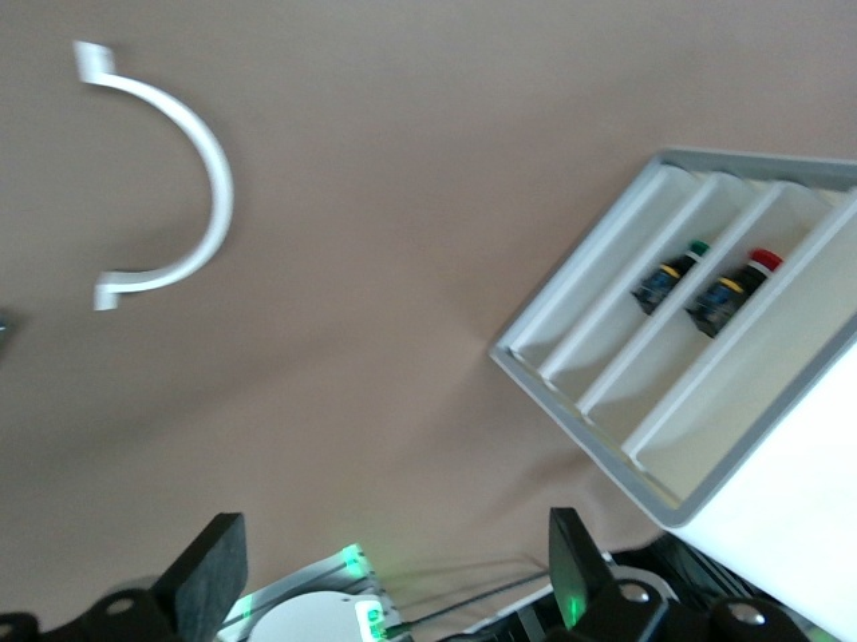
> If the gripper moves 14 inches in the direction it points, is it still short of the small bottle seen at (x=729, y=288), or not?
No
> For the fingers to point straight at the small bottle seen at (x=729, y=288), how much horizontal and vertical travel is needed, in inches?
right: 9.8 / up: 2.8
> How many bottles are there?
There are two bottles.
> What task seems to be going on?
Possibly sorting small bottles in a divided tray
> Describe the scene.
A white tray with a grey rim and slanted dividers sits on the right, holding two small dark bottles, one with a green cap and one with a red cap. A white curved piece lies on a plain brownish surface at the upper left. Black gripper fingers and some green-lit equipment are visible along the bottom edge.
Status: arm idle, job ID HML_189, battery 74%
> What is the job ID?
HML_189
